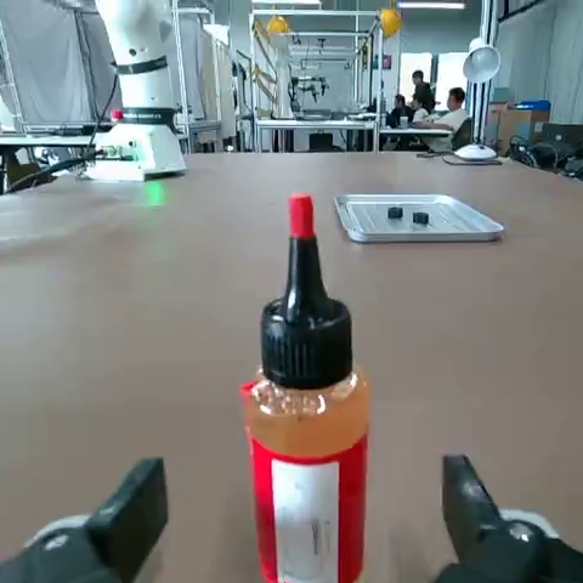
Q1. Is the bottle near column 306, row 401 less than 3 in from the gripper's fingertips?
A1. yes

